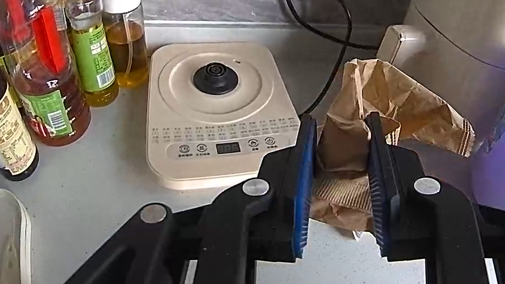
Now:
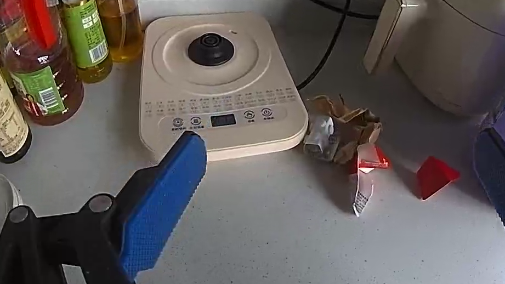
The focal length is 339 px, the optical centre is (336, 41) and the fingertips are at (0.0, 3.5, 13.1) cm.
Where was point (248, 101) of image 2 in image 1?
[252, 129]
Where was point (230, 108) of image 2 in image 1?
[235, 137]
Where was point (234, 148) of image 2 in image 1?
[239, 175]
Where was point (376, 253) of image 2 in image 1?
[375, 275]
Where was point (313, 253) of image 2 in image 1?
[315, 275]
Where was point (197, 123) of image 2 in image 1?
[202, 150]
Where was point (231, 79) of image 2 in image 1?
[235, 108]
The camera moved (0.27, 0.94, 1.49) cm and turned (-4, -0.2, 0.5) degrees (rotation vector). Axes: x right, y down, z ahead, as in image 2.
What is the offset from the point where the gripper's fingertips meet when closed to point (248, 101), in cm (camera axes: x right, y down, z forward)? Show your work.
Same point in image 1: (252, 129)
Lens distortion: small
With the camera's turn undone = (252, 129) rotated by (4, 0.2, -0.5) degrees = (255, 105)
Shift in x = 255 − 248 = 7 px, too small to triangulate
Depth by eye ≈ 34.4 cm
Right of the camera ≈ -9.2 cm
Down from the camera ≈ 6.2 cm
Offset = (right, down, depth) − fingertips = (-9.2, 6.2, 34.4) − (0.0, 3.5, 13.1) = (-9.2, 2.7, 21.3) cm
Between the fingers? no
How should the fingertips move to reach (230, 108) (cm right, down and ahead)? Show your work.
Same point in image 1: (235, 137)
Lens distortion: small
With the camera's turn undone = (235, 137) rotated by (4, 0.2, -0.5) degrees = (239, 113)
Shift in x = 239 − 230 = 9 px, too small to triangulate
Depth by eye ≈ 33.1 cm
Right of the camera ≈ -10.9 cm
Down from the camera ≈ 6.9 cm
Offset = (right, down, depth) − fingertips = (-10.9, 6.9, 33.1) − (0.0, 3.5, 13.1) = (-10.9, 3.4, 20.0) cm
Between the fingers? no
